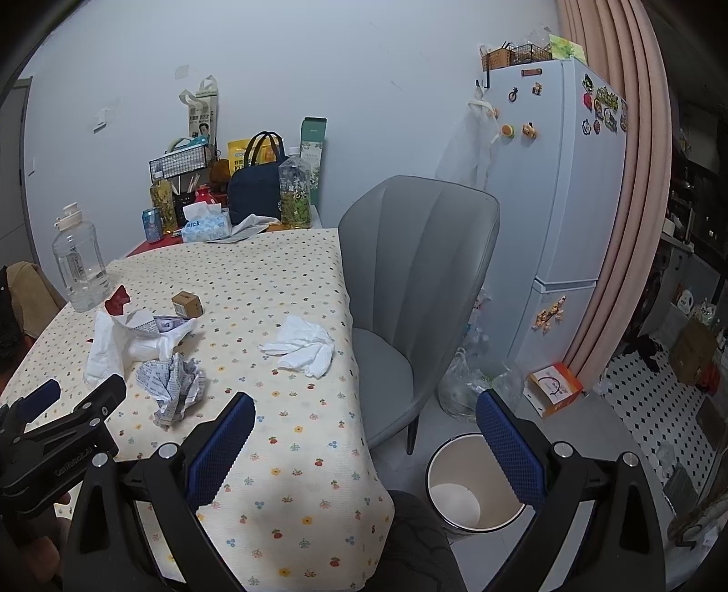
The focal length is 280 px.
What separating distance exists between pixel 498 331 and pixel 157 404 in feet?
4.05

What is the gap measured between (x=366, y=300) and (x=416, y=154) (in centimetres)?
72.2

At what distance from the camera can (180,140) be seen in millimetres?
773

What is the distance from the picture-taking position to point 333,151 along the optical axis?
1.00 metres

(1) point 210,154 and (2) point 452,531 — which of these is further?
(1) point 210,154

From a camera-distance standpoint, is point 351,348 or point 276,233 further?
point 276,233

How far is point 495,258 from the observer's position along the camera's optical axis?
3.650 ft

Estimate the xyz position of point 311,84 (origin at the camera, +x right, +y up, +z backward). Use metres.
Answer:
(-0.207, 0.903, -0.821)

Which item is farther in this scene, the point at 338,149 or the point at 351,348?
the point at 338,149

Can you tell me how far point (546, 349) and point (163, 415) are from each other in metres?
1.36

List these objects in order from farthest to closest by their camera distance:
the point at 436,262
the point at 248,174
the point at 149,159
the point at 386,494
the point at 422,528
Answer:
the point at 149,159, the point at 248,174, the point at 436,262, the point at 422,528, the point at 386,494

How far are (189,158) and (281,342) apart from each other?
36.72 inches

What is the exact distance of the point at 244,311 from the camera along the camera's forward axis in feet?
1.29

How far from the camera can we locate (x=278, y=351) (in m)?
0.31

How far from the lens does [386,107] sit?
928mm

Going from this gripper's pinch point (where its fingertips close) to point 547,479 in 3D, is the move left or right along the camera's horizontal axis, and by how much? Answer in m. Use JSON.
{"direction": "right", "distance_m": 0.050}

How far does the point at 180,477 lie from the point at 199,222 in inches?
30.18

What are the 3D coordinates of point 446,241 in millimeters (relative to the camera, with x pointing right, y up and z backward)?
(189, 163, -610)

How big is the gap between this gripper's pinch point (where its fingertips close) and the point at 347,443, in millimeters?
128

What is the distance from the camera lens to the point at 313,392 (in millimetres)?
273

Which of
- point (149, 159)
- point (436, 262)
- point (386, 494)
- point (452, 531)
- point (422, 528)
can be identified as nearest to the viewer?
point (386, 494)

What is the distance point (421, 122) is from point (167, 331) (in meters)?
1.20

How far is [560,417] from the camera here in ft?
3.33

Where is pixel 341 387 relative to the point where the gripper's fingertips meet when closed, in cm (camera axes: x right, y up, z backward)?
(-2.5, -4.2, -15.4)

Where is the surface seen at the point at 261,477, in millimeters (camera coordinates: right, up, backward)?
(-84, -136, -189)

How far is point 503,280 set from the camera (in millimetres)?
1080

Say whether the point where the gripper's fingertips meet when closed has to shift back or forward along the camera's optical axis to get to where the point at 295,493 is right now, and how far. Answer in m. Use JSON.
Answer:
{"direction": "forward", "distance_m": 0.053}
